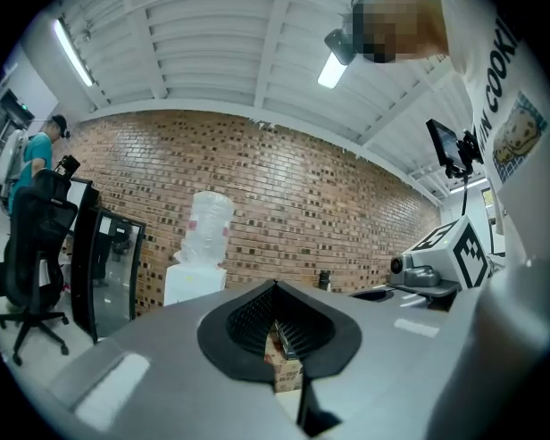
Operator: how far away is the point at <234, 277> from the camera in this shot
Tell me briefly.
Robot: It's 3.2 ft away.
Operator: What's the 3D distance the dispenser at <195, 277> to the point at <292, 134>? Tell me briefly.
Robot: It's about 5.3 ft.
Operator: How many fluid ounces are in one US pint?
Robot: There are 16 US fluid ounces in one US pint.
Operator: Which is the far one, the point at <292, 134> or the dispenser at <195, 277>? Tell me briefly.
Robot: My answer is the point at <292, 134>.
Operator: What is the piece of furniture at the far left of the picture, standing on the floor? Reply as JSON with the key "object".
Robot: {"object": "black office chair"}
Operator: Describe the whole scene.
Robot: A wide-angle camera looks past a black gripper over a shiny grey surface, with a brick wall and a white ceiling with bright lights behind it. A person in a white printed top stands close by on the right, near a box with black-and-white marker patterns. On the left are another person in a teal top, an office chair and a water dispenser with a large bottle on top.
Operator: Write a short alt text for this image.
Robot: A fisheye view past black gripper fingers toward a grey tabletop in a room with a brick wall.
